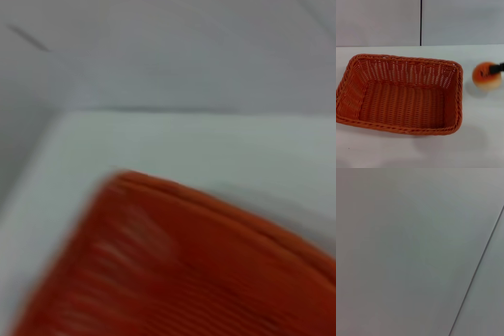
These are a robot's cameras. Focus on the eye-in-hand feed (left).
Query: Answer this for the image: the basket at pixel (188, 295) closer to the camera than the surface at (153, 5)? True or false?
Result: false
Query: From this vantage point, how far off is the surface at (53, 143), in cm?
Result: The depth is 87.4 cm.
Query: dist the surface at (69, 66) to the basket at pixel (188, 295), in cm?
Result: 29.6 cm
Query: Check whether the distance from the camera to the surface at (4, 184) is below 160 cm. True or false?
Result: true
